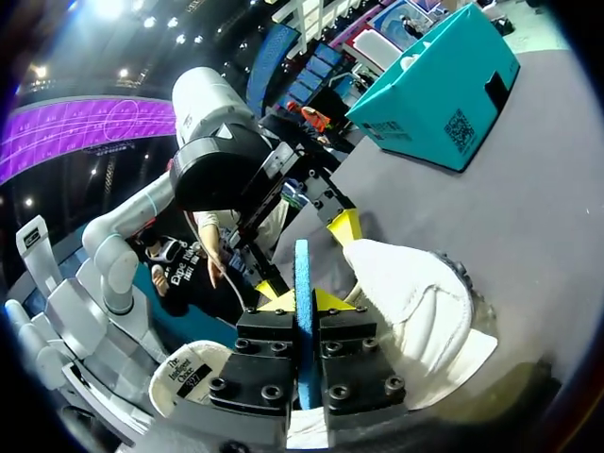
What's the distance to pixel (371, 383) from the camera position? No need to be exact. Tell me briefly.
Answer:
Roughly 2 in.
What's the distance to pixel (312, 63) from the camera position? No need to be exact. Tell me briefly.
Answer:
Roughly 197 in.
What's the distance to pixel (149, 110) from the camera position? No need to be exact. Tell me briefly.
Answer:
Roughly 143 in.
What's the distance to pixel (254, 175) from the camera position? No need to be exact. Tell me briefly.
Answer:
Roughly 7 in.
